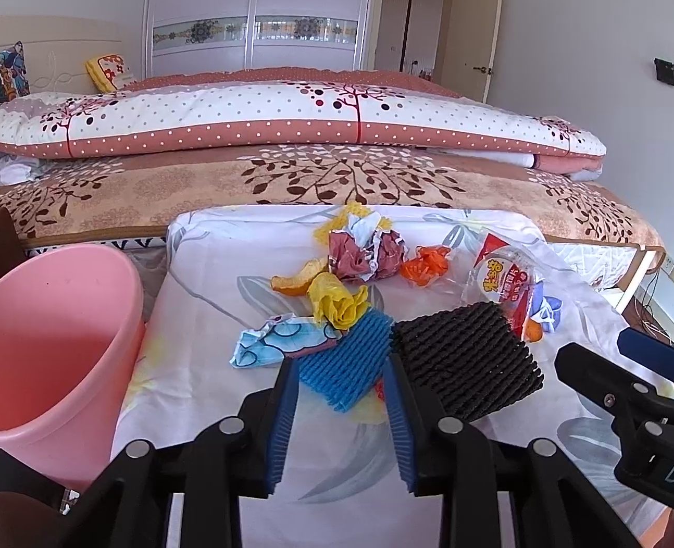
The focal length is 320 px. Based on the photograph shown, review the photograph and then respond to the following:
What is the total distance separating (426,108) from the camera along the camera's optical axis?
59.4 centimetres

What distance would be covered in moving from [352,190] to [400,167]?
148mm

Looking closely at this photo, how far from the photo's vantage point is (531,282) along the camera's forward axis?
233mm

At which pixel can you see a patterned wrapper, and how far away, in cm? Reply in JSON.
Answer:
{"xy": [268, 341], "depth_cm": 20.5}

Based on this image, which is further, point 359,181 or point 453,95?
point 453,95

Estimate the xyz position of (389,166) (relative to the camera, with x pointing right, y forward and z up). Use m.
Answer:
(0.091, 0.534, 0.187)

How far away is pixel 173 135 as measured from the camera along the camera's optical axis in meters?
0.510

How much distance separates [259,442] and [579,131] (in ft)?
3.571

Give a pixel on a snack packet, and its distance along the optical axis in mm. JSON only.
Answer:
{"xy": [505, 279], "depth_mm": 247}

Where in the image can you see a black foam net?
[464, 357]

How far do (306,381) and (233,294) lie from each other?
0.114 m

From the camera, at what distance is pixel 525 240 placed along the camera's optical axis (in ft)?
1.356

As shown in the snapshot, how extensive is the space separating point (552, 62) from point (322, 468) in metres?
2.590

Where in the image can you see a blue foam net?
(347, 357)

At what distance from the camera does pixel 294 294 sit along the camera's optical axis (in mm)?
269

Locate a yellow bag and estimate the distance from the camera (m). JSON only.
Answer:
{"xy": [336, 301], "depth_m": 0.199}

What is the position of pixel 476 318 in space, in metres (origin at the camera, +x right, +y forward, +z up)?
(0.099, 0.212, -0.031)

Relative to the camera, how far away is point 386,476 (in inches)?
6.11

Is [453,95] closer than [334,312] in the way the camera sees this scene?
No

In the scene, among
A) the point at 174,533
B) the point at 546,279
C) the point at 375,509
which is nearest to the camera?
the point at 174,533

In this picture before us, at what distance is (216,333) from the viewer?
0.762 ft

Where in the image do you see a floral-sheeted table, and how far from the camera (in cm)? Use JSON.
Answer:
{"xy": [214, 315], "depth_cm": 24.6}

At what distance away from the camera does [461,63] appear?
2477 mm
